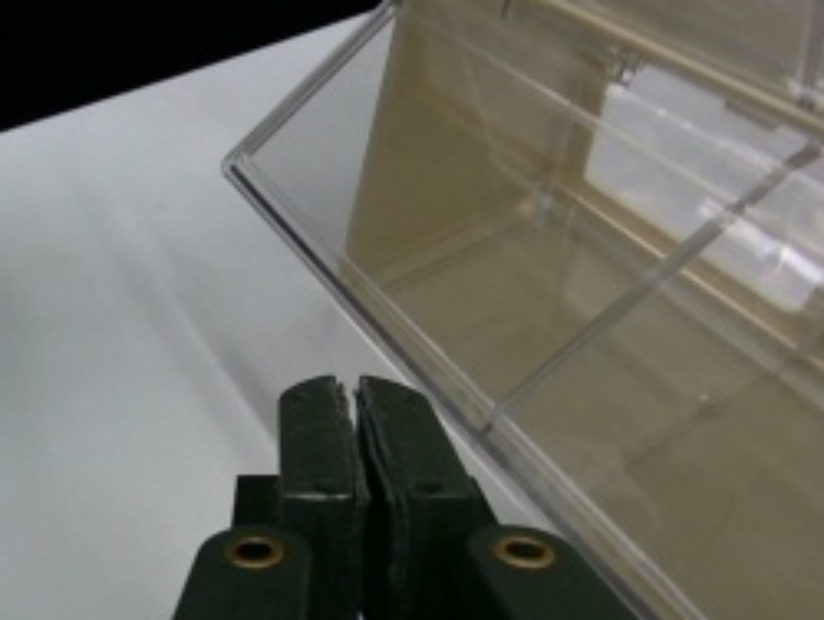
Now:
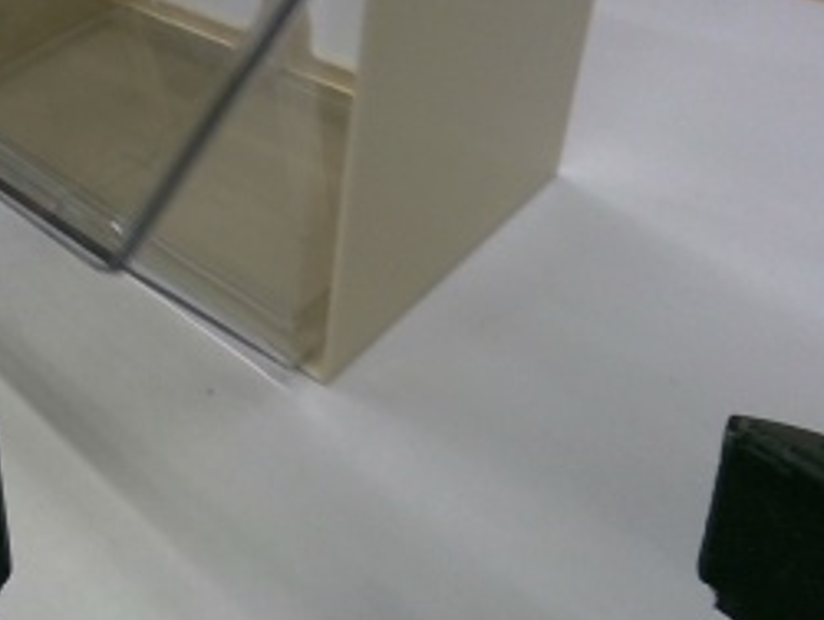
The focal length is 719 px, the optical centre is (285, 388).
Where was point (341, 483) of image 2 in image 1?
out of view
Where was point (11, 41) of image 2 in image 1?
[448, 224]
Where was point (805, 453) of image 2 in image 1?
on the gripper
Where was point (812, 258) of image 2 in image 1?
out of view
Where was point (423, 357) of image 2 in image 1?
out of view
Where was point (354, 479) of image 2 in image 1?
out of view
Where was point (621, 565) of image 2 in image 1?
out of view
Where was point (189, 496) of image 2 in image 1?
out of view
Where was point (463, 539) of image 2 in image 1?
out of view
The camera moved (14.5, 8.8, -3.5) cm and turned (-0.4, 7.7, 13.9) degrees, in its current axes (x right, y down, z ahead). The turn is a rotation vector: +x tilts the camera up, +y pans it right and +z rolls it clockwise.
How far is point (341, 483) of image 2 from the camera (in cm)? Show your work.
In image 1: out of view, so can't triangulate
Estimated depth ≈ 19.2 cm
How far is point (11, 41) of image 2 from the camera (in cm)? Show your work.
In image 1: (448, 224)
Lens distortion: small
Without the rotation = (448, 224) rotated by (0.4, -7.7, -13.9) degrees = (306, 199)
Disparity in x = 306 − 11 = 295 px
Pixels from centre = 306 − 285 = 21 px
Depth = (focal length × move right − pixels from centre × move ahead) / disparity = (719 × 14.5 − 21 × (-3.5)) / 295 = (10425.5 − (-73.5)) / 295 = 10499 / 295 = 35.6 cm
